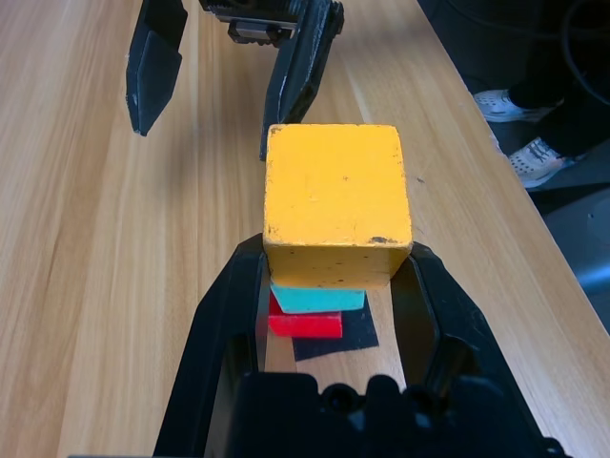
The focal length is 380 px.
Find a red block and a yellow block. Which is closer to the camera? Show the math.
Red block: pixel (287, 324), depth: about 20.8 cm
Yellow block: pixel (337, 218), depth: about 9.7 cm
Compare the depths: 9.7 < 20.8
Answer: yellow block
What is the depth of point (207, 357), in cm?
7.3
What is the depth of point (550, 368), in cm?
20.1
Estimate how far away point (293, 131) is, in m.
0.109
